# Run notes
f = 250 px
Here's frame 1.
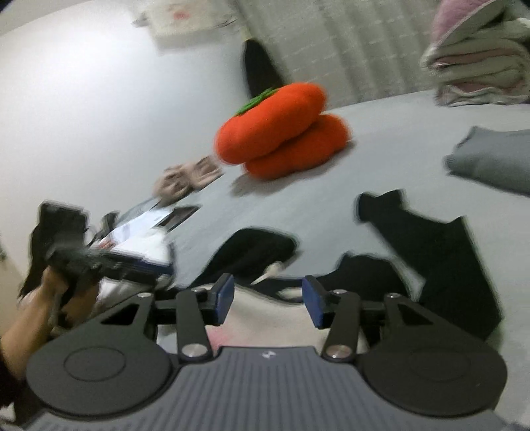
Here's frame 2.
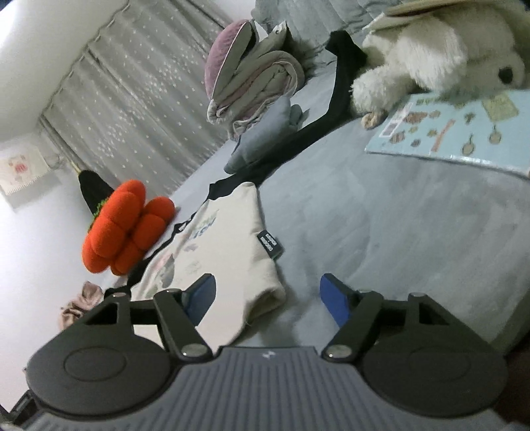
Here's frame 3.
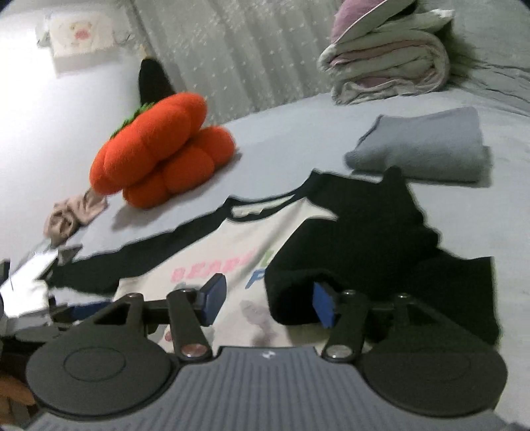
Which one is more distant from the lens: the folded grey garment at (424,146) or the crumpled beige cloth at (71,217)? The crumpled beige cloth is more distant.
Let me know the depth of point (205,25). Looks like 1732 millimetres.
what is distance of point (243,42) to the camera About 1782 millimetres.
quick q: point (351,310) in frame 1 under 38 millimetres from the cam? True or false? False.
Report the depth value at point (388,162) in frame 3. Around 282 millimetres.
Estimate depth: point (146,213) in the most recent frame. Its depth is about 529 millimetres.
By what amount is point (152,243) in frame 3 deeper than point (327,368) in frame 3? About 308 millimetres further away.
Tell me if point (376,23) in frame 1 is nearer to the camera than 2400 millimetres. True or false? True.
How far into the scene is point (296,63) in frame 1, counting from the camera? Close to 2114 millimetres.
